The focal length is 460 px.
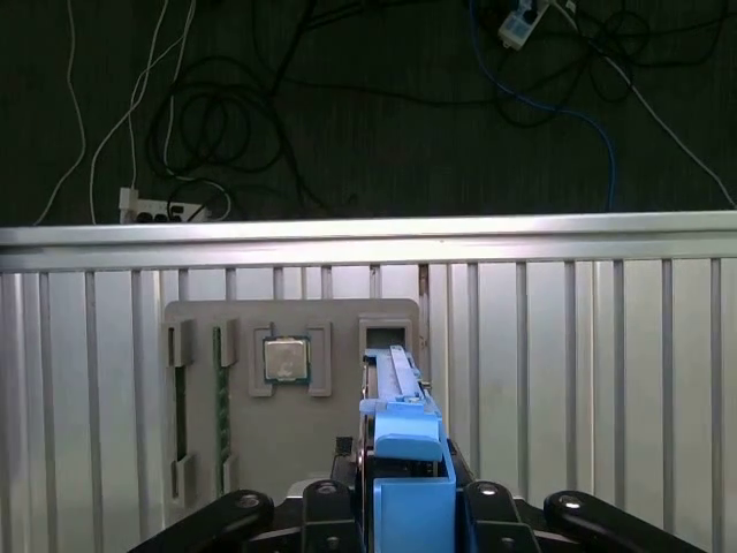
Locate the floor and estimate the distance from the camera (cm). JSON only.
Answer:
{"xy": [232, 128], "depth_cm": 120.9}

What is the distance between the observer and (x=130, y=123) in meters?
1.222

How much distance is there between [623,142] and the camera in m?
1.195

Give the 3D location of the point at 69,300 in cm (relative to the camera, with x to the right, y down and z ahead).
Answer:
(-25.1, 1.5, 37.8)

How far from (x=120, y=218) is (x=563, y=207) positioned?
116.9 cm

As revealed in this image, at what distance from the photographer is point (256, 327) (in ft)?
1.182

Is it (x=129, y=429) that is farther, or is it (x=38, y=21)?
(x=38, y=21)

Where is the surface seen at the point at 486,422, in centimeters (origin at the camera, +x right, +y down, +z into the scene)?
(9.8, 11.6, 37.6)

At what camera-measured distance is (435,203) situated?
1197mm

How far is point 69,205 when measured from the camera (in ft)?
4.031

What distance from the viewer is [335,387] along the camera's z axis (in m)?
0.367

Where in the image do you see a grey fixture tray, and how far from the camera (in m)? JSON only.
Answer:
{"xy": [334, 328], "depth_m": 0.367}

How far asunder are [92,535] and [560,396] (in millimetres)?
412

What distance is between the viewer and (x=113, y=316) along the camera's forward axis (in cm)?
37.9

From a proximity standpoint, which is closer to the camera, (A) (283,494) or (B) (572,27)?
(A) (283,494)

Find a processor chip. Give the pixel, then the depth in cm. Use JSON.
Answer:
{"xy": [285, 361], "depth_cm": 35.8}

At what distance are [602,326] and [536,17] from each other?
109.8 centimetres

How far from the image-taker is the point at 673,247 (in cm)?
36.9

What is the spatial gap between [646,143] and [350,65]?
2.659ft
